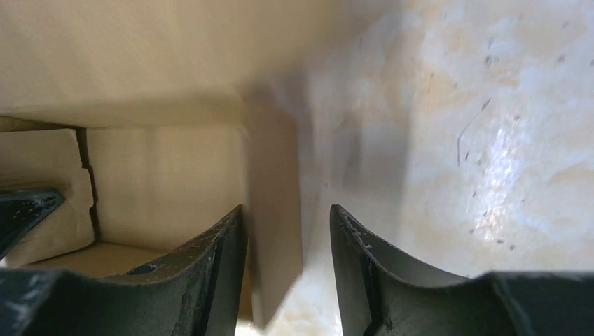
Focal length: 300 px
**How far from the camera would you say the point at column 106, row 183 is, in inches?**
The depth is 8.6 inches.

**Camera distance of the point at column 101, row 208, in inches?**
Roughly 8.8 inches.

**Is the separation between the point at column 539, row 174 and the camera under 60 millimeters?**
no

